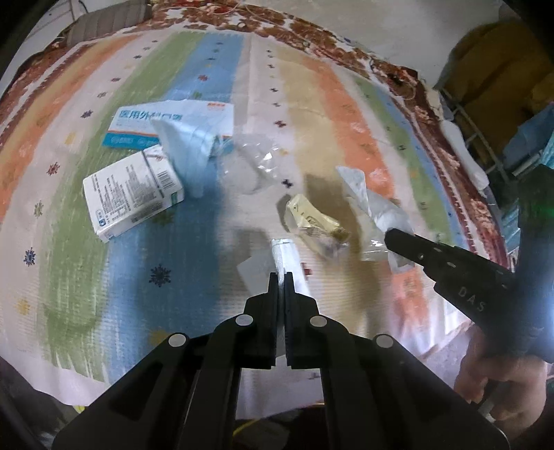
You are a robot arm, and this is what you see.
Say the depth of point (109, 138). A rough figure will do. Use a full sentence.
In camera coordinates, point (109, 138) has a depth of 18 cm.

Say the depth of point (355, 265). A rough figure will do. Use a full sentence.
In camera coordinates, point (355, 265) has a depth of 25 cm.

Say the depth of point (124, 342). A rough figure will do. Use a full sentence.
In camera coordinates, point (124, 342) has a depth of 13 cm.

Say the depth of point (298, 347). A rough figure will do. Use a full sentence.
In camera coordinates, point (298, 347) has a depth of 7 cm.

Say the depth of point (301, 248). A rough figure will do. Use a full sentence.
In camera coordinates, point (301, 248) has a depth of 23 cm.

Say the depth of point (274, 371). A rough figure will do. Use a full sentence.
In camera coordinates, point (274, 371) has a depth of 17 cm.

